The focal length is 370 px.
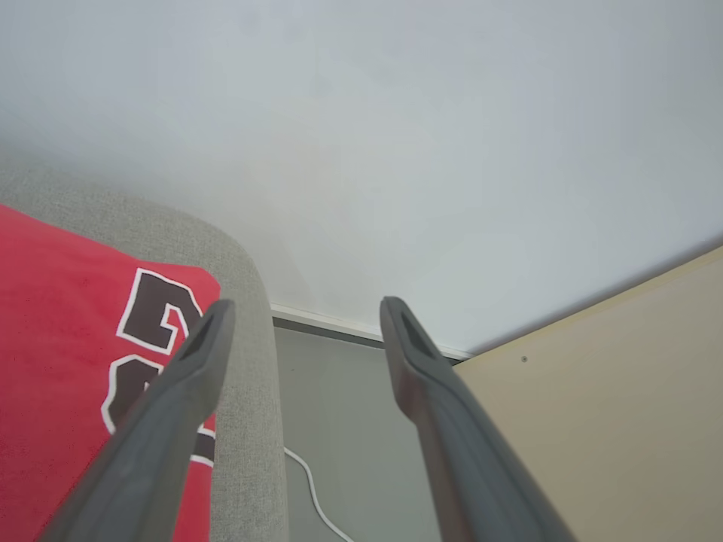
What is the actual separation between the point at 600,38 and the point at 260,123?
340 millimetres

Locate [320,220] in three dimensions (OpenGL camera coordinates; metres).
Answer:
(-0.056, 0.068, -0.506)

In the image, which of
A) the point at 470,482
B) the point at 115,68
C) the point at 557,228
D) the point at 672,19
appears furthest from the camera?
the point at 557,228

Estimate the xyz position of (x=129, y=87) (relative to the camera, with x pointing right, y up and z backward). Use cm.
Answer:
(-21.4, 17.1, -33.0)

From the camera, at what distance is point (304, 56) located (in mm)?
350

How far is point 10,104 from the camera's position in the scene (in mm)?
311

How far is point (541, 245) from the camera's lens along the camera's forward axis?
0.62 metres

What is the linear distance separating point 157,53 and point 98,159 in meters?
0.14

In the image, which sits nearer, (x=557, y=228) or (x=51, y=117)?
(x=51, y=117)

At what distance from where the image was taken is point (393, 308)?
10.5cm

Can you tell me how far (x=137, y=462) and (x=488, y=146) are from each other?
0.48 m

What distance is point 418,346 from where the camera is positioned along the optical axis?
0.09 m

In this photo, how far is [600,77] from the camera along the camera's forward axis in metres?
0.42

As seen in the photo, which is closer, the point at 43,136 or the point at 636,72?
the point at 43,136

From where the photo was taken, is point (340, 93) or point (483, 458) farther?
point (340, 93)

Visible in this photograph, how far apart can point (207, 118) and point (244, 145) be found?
0.149ft

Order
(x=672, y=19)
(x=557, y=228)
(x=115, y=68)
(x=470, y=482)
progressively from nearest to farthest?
(x=470, y=482) < (x=115, y=68) < (x=672, y=19) < (x=557, y=228)

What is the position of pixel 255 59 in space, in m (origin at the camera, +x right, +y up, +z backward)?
(-0.097, 0.193, -0.342)

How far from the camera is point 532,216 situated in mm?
566

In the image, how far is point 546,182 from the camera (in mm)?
518

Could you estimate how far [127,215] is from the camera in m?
0.27

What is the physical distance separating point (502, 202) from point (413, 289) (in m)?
0.20

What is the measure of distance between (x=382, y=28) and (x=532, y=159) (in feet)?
0.82
